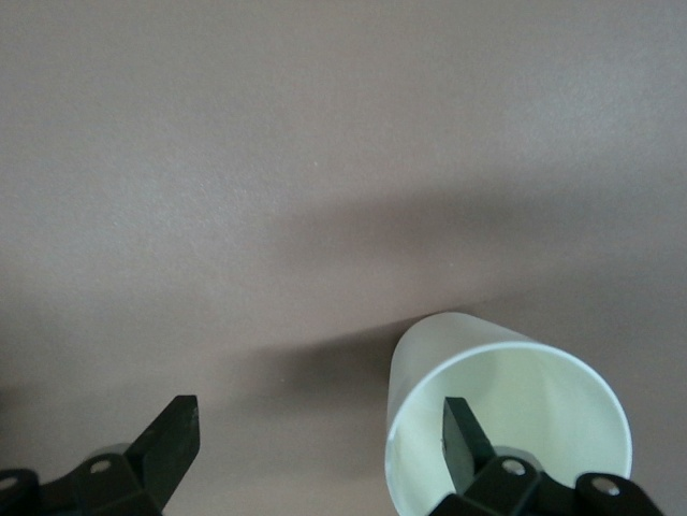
**What's the z-distance of the point at [98, 114] from the camera? Tell me briefly.**
Somewhere near 19.8cm.

**What's the depth to the point at [150, 390]? Answer in a sentence.**
The point at [150, 390] sits about 21.4cm away.

**is the point at [169, 123] closer than 50cm to the camera
Write 1 for yes and 0 for no.**
1

